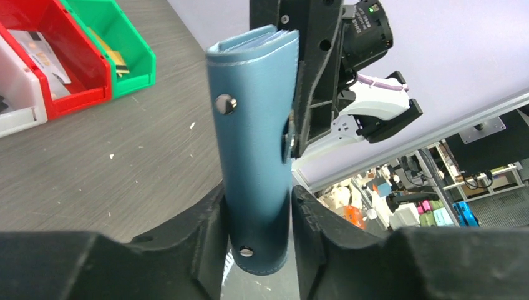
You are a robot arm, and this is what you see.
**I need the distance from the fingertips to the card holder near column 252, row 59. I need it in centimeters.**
8.2

